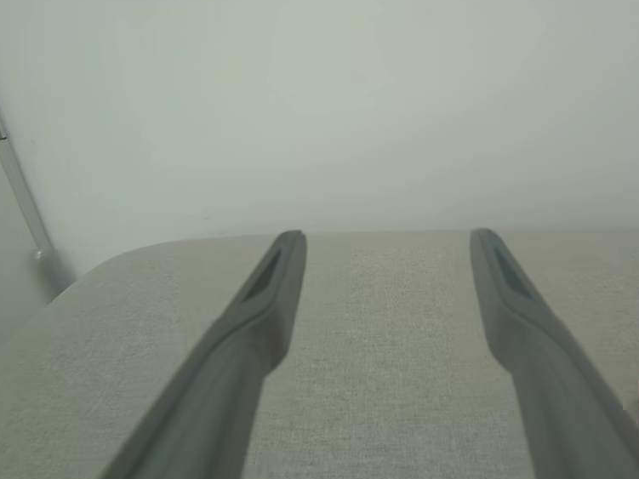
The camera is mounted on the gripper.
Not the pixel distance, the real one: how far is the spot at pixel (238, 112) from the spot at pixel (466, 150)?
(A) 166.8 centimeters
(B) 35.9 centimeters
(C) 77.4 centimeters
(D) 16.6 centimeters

B

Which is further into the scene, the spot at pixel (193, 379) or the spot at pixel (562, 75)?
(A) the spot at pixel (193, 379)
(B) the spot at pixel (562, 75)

B

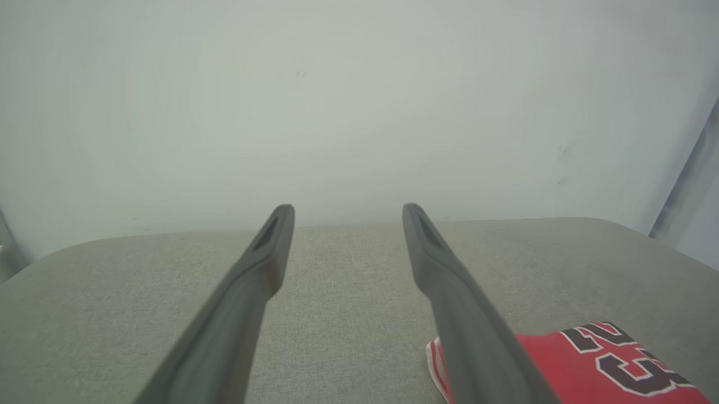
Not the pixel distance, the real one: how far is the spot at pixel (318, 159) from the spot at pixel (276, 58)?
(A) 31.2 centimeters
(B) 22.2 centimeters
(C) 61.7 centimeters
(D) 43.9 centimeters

B

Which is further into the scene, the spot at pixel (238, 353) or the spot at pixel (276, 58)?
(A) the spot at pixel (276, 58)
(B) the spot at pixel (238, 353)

A

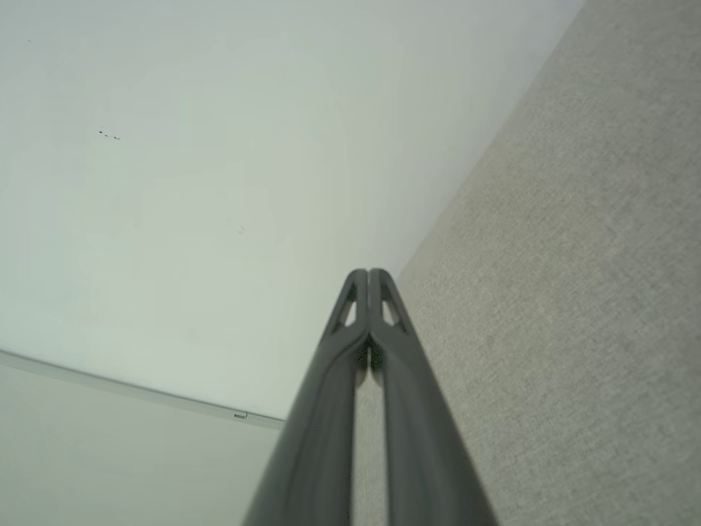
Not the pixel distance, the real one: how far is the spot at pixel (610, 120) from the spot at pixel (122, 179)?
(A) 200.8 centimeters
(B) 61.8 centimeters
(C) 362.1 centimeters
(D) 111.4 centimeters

B

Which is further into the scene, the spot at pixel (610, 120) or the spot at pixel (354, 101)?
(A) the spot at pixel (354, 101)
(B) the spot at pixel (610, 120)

A

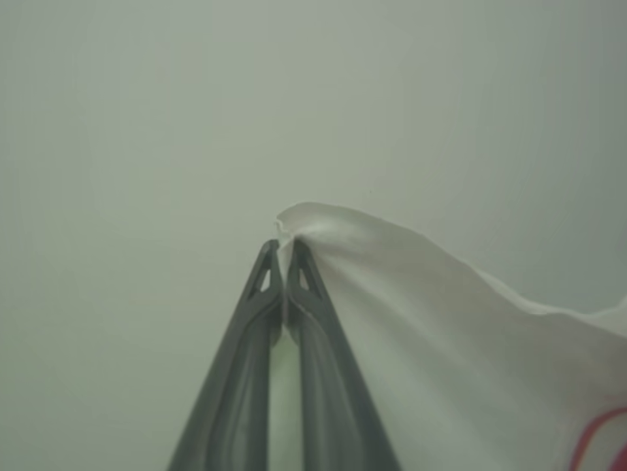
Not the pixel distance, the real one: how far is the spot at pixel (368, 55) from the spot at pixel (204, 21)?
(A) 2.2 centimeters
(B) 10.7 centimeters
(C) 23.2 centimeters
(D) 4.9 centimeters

C

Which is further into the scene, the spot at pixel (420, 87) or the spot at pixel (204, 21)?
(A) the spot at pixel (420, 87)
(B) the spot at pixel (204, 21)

A

